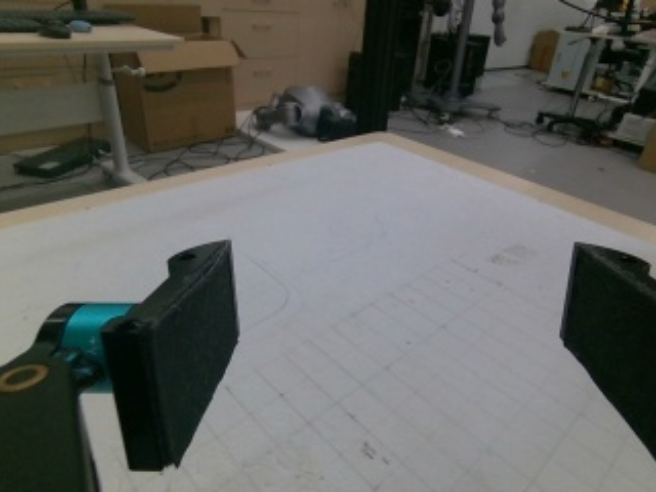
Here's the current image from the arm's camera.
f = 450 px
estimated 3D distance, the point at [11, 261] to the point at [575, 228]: 50 cm
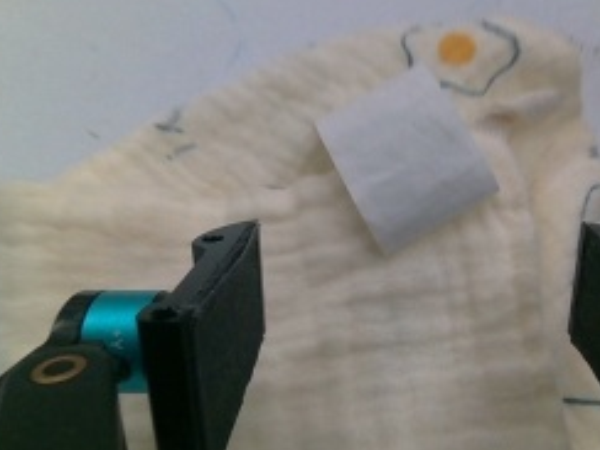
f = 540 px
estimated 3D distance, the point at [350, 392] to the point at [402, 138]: 6 cm
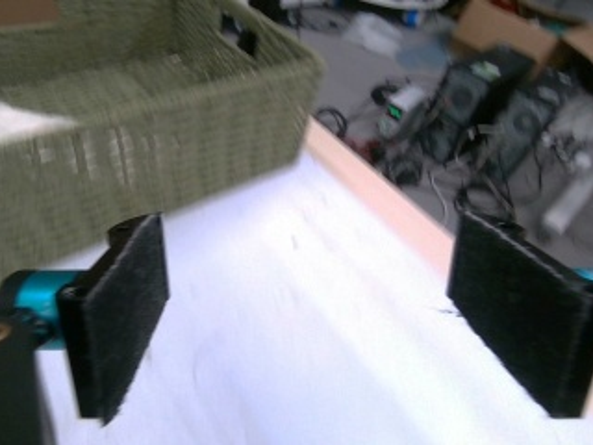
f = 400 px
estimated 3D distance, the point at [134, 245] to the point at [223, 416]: 21 cm
